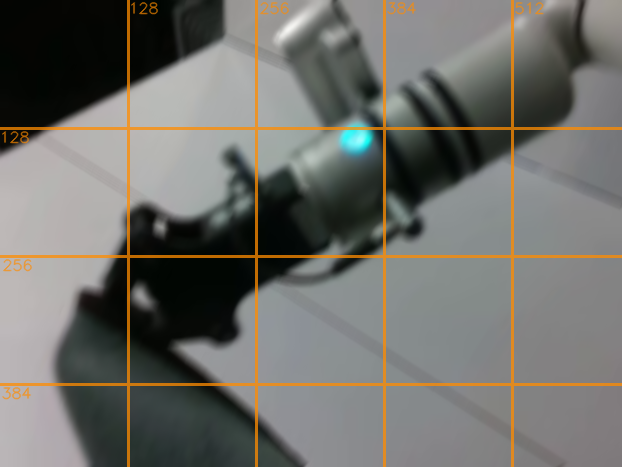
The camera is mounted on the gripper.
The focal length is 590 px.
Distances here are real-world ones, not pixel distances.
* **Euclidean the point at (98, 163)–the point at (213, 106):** 19.3 centimetres
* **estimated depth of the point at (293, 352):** 59.8 centimetres
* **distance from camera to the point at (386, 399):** 56.5 centimetres
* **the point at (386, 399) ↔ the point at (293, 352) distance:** 10.2 centimetres
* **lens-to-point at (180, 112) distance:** 87.3 centimetres
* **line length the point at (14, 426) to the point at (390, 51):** 65.5 centimetres
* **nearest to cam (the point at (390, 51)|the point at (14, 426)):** The point at (14, 426)
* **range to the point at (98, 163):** 78.8 centimetres
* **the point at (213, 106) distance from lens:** 88.5 centimetres
